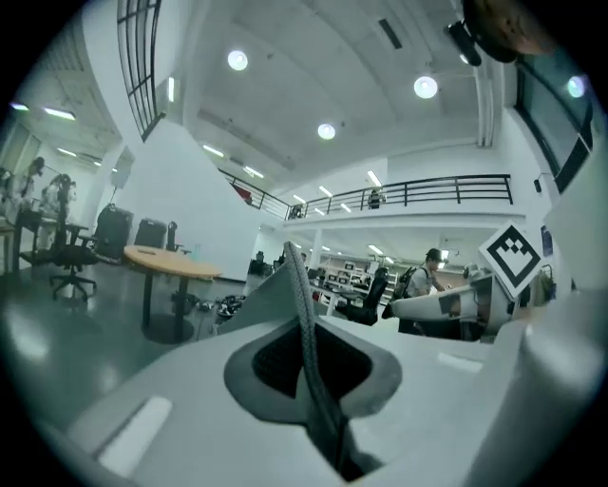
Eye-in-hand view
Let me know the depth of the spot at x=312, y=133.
4.39 m.
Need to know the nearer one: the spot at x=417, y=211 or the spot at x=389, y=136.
The spot at x=417, y=211.
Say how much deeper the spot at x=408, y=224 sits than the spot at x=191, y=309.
1.15 m.
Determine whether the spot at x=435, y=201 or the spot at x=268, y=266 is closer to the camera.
The spot at x=435, y=201.
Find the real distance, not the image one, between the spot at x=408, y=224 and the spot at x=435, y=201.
0.86 m.
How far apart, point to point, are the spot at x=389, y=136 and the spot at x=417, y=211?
2.65 m.
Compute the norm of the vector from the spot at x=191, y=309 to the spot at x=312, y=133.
5.91 m.
